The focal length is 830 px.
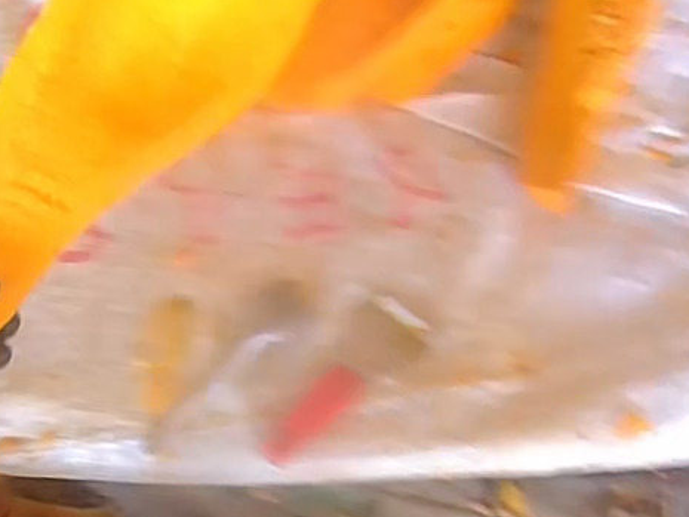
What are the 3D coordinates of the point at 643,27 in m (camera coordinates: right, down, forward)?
(0.263, -0.207, 0.773)

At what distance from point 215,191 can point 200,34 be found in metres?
0.206

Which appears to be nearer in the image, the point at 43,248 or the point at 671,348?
the point at 43,248

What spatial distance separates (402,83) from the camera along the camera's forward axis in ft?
2.219

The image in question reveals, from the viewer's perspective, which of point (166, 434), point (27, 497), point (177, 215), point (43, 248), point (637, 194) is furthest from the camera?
point (27, 497)

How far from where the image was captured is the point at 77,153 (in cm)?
42.1

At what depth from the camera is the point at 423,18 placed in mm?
694

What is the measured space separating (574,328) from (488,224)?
0.338 feet

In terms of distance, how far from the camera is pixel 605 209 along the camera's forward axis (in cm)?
71.0

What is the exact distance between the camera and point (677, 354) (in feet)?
2.167

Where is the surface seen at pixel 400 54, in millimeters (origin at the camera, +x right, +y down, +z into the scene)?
(44, -166, 677)

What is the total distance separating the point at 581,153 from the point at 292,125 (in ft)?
0.809

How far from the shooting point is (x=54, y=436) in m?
0.545

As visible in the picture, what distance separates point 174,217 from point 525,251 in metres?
0.280

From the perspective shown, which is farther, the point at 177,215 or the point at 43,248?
the point at 177,215

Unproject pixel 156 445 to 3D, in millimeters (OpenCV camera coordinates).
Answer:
(-128, 127, 554)

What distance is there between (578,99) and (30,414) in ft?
1.656

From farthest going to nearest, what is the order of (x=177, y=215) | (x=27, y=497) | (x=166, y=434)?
(x=27, y=497)
(x=177, y=215)
(x=166, y=434)

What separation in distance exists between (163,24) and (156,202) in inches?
8.44

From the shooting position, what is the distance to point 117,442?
21.80 inches

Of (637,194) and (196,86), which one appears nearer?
(196,86)

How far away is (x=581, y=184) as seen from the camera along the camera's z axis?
2.344 feet

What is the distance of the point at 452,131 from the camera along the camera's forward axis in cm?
67.9
